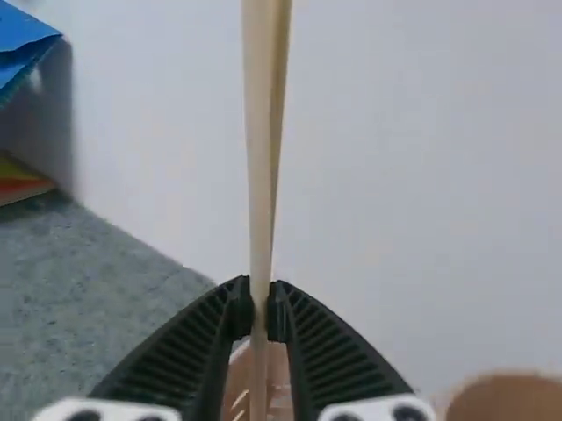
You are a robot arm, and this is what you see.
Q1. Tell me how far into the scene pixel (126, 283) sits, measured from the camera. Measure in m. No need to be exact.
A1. 0.38 m

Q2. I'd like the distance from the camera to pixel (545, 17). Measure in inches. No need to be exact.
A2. 8 in

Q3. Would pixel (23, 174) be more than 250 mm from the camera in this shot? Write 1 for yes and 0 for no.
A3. 1

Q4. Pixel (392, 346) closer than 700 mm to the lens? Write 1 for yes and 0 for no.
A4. 1

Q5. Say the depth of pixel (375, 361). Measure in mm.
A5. 89 mm

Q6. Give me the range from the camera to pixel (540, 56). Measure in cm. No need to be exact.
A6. 22 cm

